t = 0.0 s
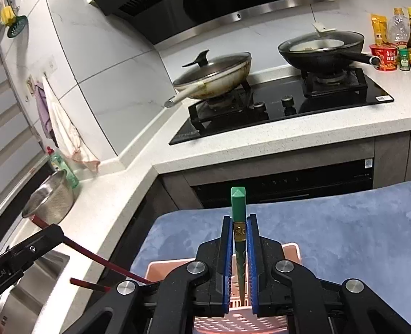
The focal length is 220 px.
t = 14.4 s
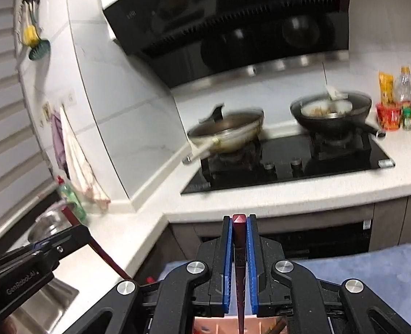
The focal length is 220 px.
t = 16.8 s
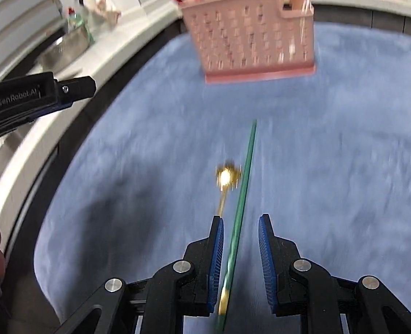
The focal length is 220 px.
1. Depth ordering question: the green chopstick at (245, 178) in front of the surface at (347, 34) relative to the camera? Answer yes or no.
yes
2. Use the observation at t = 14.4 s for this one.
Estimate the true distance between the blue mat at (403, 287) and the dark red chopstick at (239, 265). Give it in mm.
roughly 428 millimeters
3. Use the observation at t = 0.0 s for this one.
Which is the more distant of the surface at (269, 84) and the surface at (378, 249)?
The surface at (269, 84) is deeper.
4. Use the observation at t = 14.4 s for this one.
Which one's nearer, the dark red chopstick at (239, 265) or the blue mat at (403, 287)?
That's the dark red chopstick.
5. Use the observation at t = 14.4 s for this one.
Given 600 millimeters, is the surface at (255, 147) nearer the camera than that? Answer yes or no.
no
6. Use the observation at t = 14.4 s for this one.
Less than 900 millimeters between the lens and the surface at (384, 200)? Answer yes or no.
yes
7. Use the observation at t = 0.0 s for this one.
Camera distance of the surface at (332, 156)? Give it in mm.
Depth: 548 millimeters.
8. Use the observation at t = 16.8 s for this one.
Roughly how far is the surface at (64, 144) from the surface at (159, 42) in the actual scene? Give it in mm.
447 millimeters
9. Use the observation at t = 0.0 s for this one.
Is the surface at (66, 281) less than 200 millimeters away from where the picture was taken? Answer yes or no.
no
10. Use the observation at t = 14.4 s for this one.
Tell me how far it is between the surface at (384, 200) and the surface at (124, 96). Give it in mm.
Roughly 995 millimeters in a straight line.
